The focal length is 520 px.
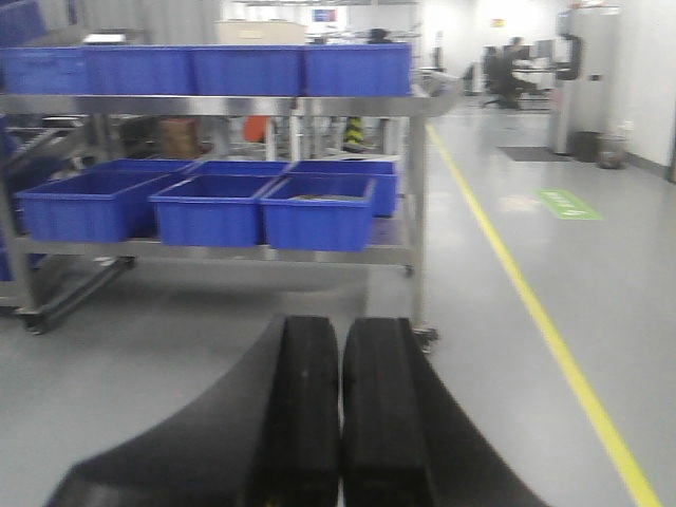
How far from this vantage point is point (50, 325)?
7.075 feet

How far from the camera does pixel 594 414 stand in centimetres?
163.0

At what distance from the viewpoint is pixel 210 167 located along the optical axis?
2255 millimetres

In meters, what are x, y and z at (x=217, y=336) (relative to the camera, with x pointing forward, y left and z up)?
(2.078, 0.431, -0.422)

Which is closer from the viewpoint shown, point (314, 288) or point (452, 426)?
point (452, 426)

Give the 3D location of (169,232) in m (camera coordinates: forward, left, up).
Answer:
(1.775, 0.530, -0.009)

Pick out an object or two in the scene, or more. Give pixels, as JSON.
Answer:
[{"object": "shelf", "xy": [418, 180]}]

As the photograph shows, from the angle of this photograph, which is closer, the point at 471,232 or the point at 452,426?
the point at 452,426

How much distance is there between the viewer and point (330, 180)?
81.63 inches

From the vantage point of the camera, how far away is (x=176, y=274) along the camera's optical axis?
2.62m

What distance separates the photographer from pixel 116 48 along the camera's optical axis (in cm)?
167.5

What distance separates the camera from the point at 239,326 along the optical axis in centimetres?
212.0

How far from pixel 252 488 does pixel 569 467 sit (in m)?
1.63

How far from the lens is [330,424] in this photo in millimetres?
85

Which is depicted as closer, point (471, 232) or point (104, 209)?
point (104, 209)

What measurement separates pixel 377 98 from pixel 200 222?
701 millimetres

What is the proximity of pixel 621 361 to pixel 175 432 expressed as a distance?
2.19 metres

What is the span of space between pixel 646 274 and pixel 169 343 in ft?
7.65
